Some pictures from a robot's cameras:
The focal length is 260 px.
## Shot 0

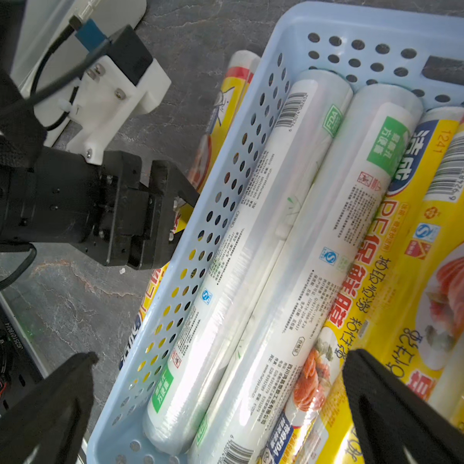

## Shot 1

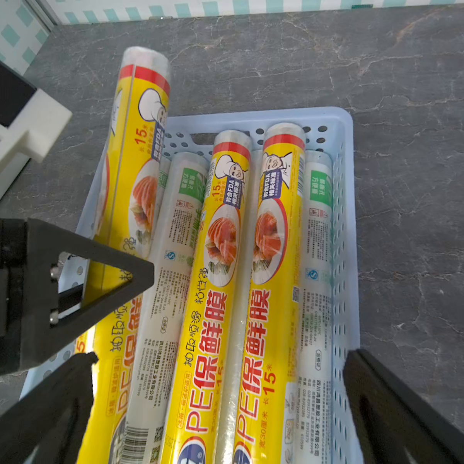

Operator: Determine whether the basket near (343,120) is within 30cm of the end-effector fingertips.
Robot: Yes
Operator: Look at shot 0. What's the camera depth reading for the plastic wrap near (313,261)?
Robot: 18.2cm
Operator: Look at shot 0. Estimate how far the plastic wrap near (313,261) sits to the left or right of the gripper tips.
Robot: Right by 6.7cm
